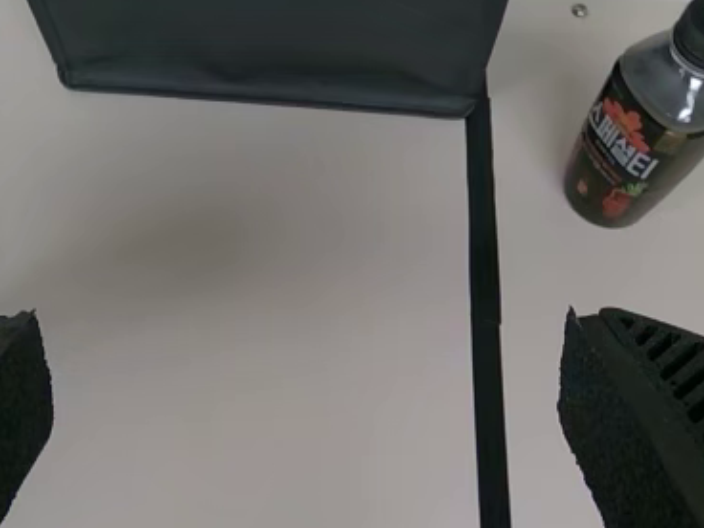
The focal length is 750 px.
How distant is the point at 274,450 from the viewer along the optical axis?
427 mm

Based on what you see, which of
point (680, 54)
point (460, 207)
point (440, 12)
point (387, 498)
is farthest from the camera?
point (460, 207)

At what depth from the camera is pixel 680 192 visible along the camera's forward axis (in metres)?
0.52

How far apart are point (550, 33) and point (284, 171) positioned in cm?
23.9

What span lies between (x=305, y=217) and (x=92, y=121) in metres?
0.16

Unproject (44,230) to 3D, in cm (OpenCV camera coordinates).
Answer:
(-19.6, -2.1, 48.0)

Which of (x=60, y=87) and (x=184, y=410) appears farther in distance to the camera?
(x=60, y=87)

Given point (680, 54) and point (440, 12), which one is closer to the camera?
point (680, 54)

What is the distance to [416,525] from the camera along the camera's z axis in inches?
16.27

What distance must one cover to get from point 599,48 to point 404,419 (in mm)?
331

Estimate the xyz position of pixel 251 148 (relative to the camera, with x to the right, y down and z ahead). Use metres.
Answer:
(-0.069, -0.079, 0.517)

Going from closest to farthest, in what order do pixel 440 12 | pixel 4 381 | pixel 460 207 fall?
pixel 4 381, pixel 440 12, pixel 460 207

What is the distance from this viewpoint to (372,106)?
0.53 metres

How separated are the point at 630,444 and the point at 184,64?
47.5 centimetres

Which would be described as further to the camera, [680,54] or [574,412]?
[680,54]

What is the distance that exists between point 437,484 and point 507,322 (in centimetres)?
11.2

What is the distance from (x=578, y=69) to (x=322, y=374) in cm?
30.7

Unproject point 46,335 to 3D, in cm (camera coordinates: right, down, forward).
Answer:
(-18.3, 4.3, 44.9)

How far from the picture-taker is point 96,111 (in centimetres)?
52.3

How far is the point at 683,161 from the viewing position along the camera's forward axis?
0.43 metres

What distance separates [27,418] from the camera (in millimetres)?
107

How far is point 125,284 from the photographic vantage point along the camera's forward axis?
467 millimetres

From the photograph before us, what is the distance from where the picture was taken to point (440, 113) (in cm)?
53.5
